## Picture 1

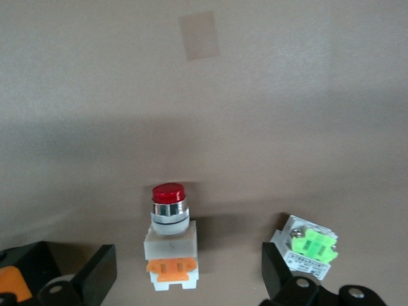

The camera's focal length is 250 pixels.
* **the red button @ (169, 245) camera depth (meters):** 0.175
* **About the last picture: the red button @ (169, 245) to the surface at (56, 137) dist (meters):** 0.115
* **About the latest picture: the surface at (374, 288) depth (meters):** 0.223
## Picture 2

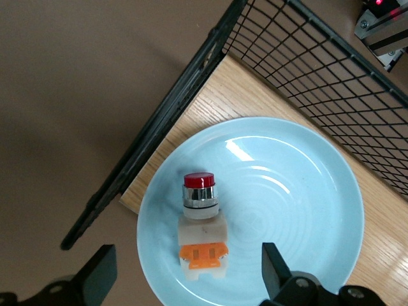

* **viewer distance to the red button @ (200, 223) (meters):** 0.179
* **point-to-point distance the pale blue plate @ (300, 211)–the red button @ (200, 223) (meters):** 0.093
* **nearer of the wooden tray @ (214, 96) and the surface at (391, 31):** wooden tray @ (214, 96)
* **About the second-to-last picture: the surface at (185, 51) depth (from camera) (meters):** 0.173
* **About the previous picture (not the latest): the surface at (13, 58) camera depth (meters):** 0.169
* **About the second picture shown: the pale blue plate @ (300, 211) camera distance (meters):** 0.215
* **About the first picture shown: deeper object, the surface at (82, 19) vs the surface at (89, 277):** surface at (82, 19)
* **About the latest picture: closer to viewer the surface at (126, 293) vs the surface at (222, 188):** surface at (222, 188)
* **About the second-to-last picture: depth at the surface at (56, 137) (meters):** 0.182
